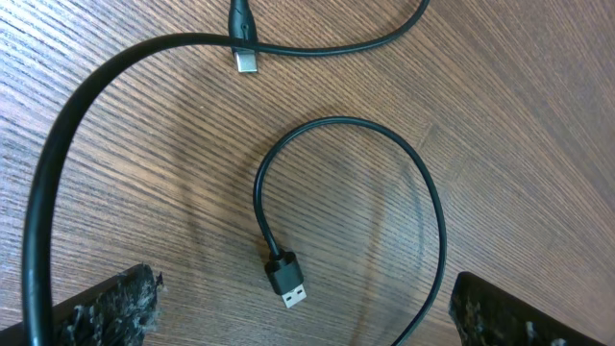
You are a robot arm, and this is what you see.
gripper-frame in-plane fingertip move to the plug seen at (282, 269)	Left by 11 millimetres; down by 29 millimetres.
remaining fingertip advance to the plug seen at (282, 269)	37 millimetres.
